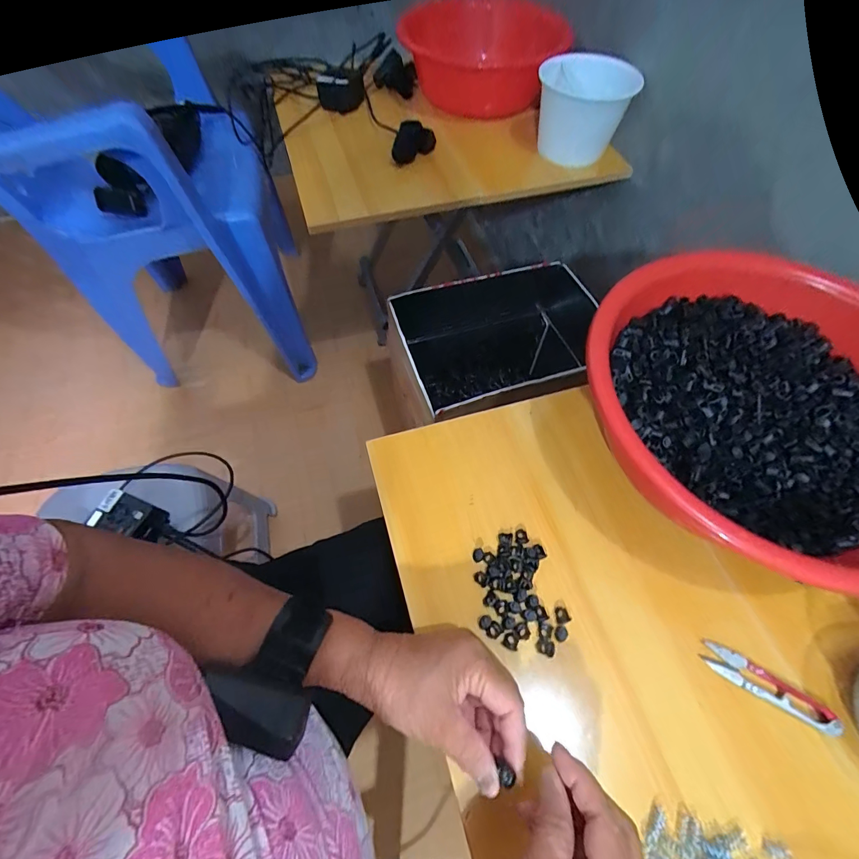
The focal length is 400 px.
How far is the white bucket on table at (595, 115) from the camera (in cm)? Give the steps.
Opposite edges: (584, 52), (584, 167)
Actual size ≈ 21.5 cm
Apparent size = 167 − 52 = 115 px
Depth = focal length × actual size ÷ apparent size = 400 × 21.5 ÷ 115 = 74.8 cm
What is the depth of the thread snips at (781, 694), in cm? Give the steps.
Opposite edges: (704, 645), (844, 731)
Actual size ≈ 13.7 cm
Apparent size = √((844 − 704)² + (731 − 645)²) = 164 px
Depth = focal length × actual size ÷ apparent size = 400 × 13.7 ÷ 164 = 33.4 cm
